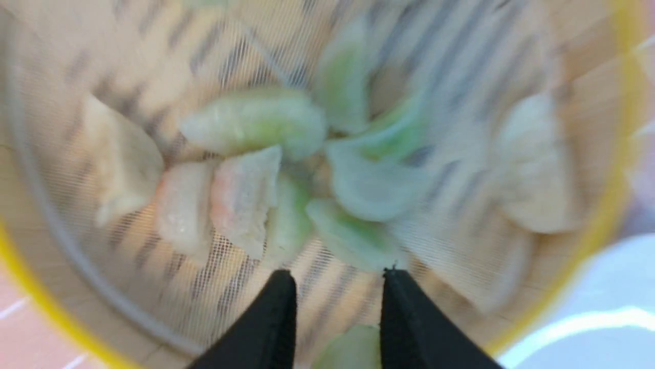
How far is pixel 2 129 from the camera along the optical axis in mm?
171

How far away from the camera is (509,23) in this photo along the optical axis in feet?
0.680

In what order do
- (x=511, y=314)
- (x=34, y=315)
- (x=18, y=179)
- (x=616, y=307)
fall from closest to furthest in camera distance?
(x=18, y=179)
(x=511, y=314)
(x=34, y=315)
(x=616, y=307)

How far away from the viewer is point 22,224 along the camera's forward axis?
0.169m

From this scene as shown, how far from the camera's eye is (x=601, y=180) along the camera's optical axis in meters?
0.195

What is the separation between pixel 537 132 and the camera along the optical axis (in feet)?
0.654

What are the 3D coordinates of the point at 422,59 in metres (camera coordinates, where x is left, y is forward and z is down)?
(-0.042, 0.208, -0.059)

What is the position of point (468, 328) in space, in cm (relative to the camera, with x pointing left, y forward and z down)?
(-6.1, 20.1, 6.0)

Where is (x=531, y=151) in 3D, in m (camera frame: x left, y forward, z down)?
(-0.088, 0.202, -0.017)

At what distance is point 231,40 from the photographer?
0.202 metres

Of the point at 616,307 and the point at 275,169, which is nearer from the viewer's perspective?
the point at 275,169

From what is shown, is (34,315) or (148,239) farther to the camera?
(34,315)

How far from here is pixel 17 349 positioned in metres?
0.224

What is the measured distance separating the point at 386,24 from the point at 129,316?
0.168 meters

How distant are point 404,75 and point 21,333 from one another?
0.721 feet

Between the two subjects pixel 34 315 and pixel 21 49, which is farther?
pixel 34 315

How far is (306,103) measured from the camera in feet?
0.643

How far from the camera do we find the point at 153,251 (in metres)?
0.196

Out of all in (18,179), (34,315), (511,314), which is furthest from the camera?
(34,315)

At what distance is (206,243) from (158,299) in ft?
0.105

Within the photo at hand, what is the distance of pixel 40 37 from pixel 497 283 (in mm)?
212

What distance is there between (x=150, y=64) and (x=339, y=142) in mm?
89

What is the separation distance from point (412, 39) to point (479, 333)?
132 millimetres
